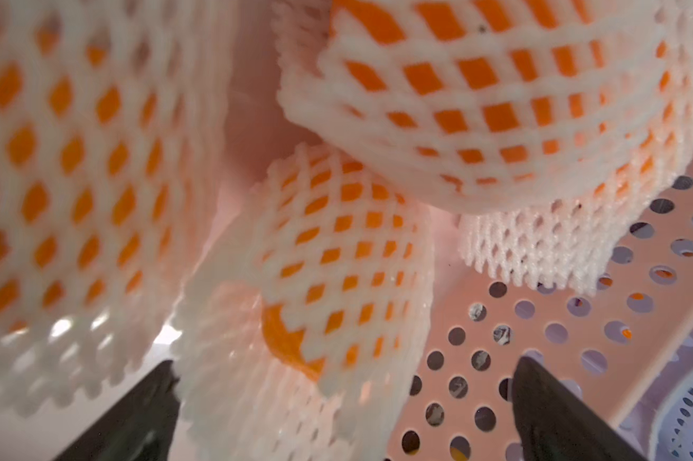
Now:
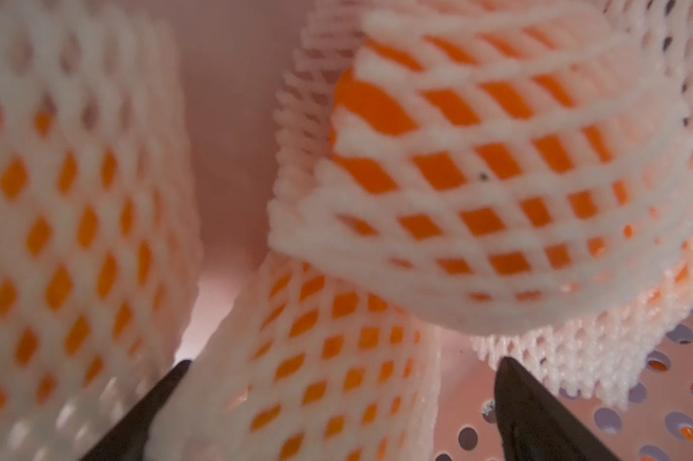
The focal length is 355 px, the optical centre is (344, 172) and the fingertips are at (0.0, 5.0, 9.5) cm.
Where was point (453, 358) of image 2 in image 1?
[444, 270]
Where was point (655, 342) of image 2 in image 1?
[621, 232]
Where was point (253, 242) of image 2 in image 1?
[254, 161]
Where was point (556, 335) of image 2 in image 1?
[536, 231]
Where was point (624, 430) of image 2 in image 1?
[595, 314]
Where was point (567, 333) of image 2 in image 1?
[546, 228]
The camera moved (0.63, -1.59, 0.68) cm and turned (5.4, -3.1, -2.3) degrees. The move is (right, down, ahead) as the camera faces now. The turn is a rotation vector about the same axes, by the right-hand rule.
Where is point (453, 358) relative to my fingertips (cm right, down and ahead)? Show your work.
Same point in image 1: (444, 270)
Lens distortion: small, but non-square pixels can throw off triangulation
Estimated depth ≈ 16.5 cm
Right of the camera ≈ 5.1 cm
Down from the camera ≈ 8.1 cm
From the fingertips = (right, down, depth) - fingertips = (5.1, 8.1, 16.5) - (0.0, 5.0, 9.5) = (5.1, 3.1, 7.0) cm
Is that point where the fingertips would close? no
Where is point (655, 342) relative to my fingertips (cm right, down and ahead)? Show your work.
Same point in image 1: (621, 232)
Lens distortion: small, but non-square pixels can throw off triangulation
Estimated depth ≈ 12.2 cm
Right of the camera ≈ 10.7 cm
Down from the camera ≈ 5.5 cm
From the fingertips = (right, down, depth) - fingertips = (10.7, 5.5, 12.2) - (0.0, 5.0, 9.5) = (10.7, 0.5, 2.7) cm
Is that point where the fingertips would close? no
